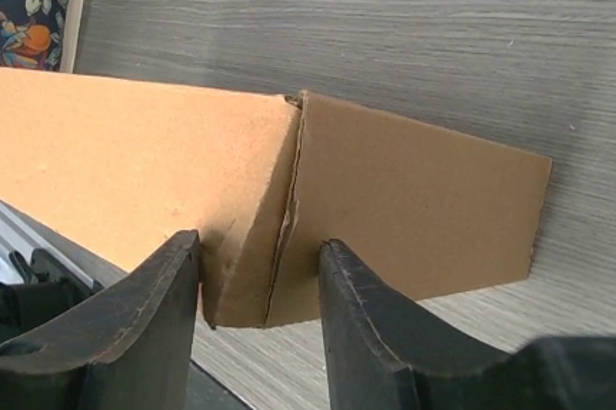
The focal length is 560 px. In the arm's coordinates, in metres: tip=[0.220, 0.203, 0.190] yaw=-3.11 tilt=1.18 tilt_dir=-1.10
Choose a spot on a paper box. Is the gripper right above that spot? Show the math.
Paper box: pixel (117, 163)
Where the gripper would land: (257, 245)
Error right in the picture ≈ -0.054 m
Error up in the picture ≈ 0.026 m
Picture right, in the arm's axes = (cos(yaw), sin(yaw)) = (cos(-3.11), sin(-3.11)) = (-1.000, -0.032)
Picture up, in the arm's axes = (-sin(yaw), cos(yaw)) = (0.032, -1.000)
Move = error right * picture right + error up * picture up = -0.054 * (-1.000, -0.032) + 0.026 * (0.032, -1.000) = (0.055, -0.024) m
Target = tip + move = (0.220, 0.203) + (0.055, -0.024) = (0.275, 0.179) m
Distance to move = sqrt(0.055^2 + (-0.024)^2) = 0.060 m
Lined up (within 0.02 m)? 0.060 >= 0.02, so no
